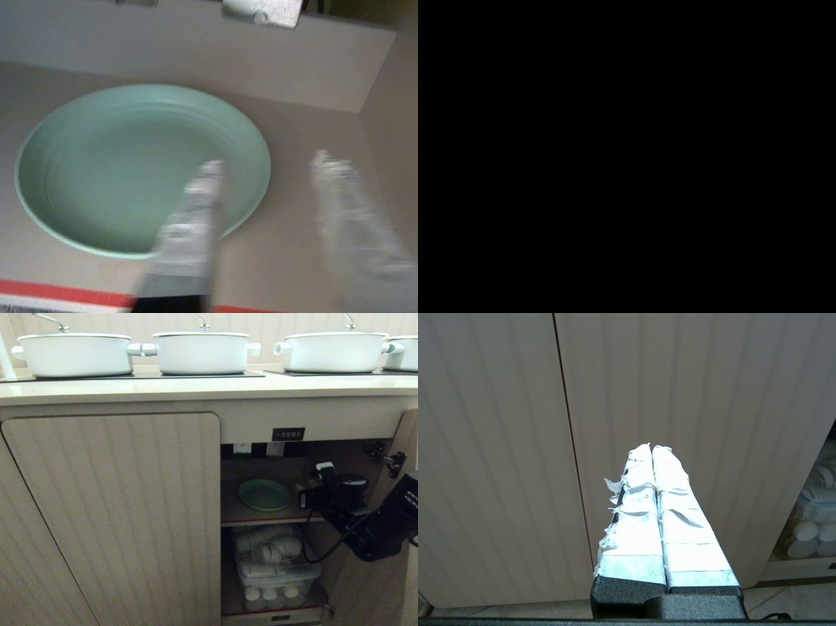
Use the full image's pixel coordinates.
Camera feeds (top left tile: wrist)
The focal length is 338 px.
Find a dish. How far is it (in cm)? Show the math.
Pixel: (139, 162)
Edge pixels: (21, 201), (261, 136)
Size in the image = √((261 − 21)² + (201 − 136)²) = 249 px
Actual size ≈ 20.3 cm
Distance from the camera = focal length × actual size / size in the image = 338 × 20.3 / 249 = 27.6 cm
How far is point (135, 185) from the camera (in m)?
0.288
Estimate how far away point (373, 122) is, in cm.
35.5
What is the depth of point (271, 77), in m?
0.390
